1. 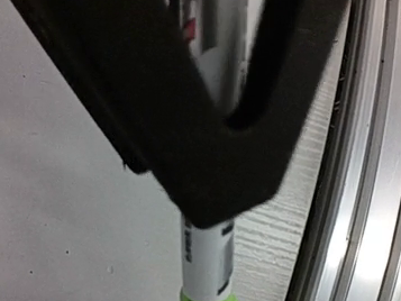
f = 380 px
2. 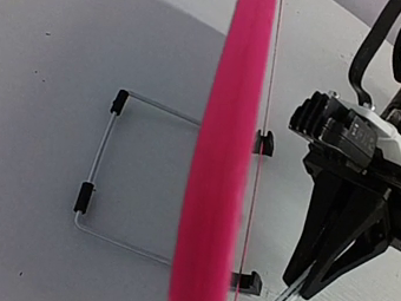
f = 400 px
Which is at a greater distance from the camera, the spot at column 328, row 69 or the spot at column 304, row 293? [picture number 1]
spot at column 328, row 69
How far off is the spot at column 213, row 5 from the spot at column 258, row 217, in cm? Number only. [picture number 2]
32.8
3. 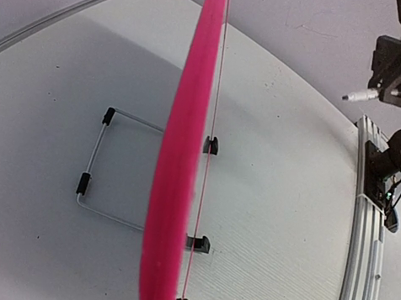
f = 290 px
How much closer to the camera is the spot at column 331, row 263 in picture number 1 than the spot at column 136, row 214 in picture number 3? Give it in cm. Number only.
15.4
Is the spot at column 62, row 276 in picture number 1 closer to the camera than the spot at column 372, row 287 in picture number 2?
yes
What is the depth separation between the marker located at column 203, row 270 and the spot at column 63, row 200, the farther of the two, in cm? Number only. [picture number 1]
12.2
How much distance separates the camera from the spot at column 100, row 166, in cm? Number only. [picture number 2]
36.9
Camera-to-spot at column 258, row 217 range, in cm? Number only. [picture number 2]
39.1
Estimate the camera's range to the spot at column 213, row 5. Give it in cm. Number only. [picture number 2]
56.1
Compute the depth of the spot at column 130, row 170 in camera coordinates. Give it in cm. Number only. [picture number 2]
37.7
